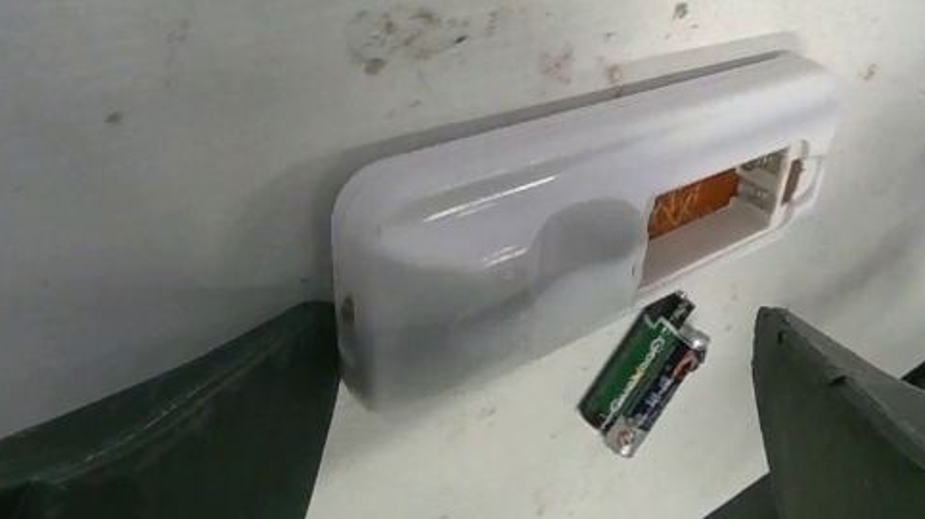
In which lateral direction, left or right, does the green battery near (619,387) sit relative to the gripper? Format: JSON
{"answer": "right"}
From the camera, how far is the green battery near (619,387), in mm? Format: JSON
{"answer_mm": 225}
